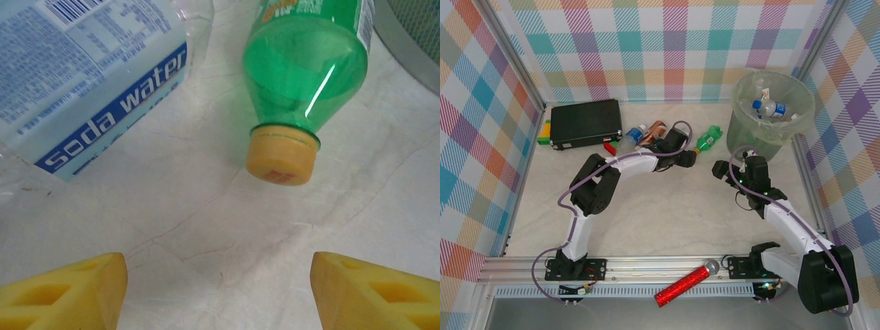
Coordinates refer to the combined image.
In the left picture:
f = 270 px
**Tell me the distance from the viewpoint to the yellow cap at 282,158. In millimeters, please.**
around 111 millimeters

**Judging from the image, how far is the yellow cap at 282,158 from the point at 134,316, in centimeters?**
around 9.8 centimeters

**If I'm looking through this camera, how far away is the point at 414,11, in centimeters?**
around 17.2 centimeters

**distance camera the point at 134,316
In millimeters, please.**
around 124 millimeters

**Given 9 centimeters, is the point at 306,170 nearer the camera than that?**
no

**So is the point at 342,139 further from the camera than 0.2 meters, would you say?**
no

